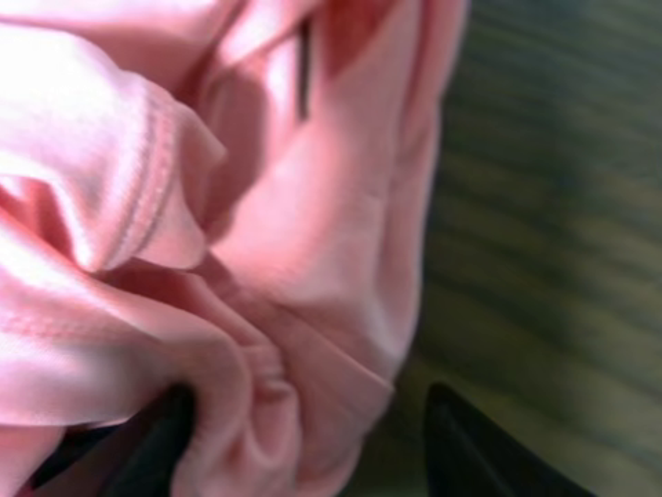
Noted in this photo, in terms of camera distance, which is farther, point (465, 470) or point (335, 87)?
point (335, 87)

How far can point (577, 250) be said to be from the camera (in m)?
0.111

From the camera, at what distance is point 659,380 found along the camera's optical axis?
10.9 centimetres

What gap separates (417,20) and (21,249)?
9.6cm

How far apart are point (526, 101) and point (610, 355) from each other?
0.210 feet

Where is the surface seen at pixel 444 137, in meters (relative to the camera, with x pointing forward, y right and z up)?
(0.112, 0.028, 0.027)

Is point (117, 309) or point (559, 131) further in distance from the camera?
point (559, 131)

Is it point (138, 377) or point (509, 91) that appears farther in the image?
point (509, 91)

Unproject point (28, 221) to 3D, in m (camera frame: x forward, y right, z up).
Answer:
(0.085, -0.061, 0.005)

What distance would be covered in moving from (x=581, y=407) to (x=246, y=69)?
10.9cm

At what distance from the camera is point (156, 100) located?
8.4 centimetres

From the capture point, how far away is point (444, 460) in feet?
0.211

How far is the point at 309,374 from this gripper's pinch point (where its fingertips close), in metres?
0.008

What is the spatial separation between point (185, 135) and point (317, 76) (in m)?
0.032

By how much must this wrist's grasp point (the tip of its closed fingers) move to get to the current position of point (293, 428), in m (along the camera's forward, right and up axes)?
(0.001, 0.000, -0.005)

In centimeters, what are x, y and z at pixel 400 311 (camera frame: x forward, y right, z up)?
(10.2, 1.5, -1.4)

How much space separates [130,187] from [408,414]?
6.7 centimetres

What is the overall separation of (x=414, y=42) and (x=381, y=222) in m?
0.042

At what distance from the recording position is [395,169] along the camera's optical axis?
10.2 centimetres

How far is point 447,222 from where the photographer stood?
10.9 cm

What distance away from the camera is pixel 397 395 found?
104 mm

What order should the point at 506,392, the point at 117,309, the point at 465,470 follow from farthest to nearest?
the point at 506,392, the point at 117,309, the point at 465,470

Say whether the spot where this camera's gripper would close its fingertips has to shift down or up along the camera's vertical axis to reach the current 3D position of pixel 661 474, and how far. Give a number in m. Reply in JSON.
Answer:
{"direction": "down", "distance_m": 0.018}

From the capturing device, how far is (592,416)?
107 millimetres

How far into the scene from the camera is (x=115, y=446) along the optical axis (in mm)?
65

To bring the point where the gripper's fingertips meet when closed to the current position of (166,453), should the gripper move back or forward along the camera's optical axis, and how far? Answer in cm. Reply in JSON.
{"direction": "back", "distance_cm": 1.7}

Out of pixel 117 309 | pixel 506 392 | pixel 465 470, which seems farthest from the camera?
pixel 506 392
